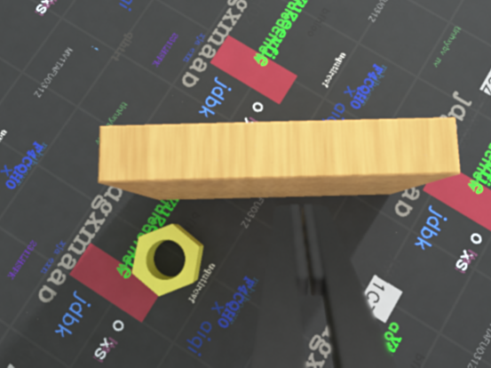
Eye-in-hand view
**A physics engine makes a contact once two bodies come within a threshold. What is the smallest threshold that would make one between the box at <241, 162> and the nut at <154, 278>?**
Roughly 1.7 cm

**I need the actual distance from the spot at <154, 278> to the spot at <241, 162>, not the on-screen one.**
Roughly 12.9 cm

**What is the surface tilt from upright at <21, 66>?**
Roughly 90°

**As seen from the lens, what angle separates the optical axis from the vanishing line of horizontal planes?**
Roughly 84°

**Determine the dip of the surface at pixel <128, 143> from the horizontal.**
Roughly 0°

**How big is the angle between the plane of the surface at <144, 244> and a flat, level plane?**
Roughly 1°

